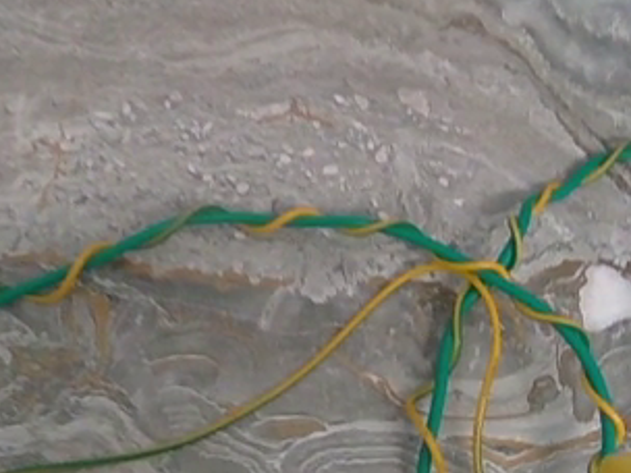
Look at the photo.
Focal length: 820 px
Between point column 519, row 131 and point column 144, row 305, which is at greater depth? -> Point column 519, row 131
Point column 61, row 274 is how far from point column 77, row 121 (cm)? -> 4.3cm
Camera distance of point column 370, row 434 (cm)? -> 19.7cm
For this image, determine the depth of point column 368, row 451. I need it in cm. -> 19.5cm
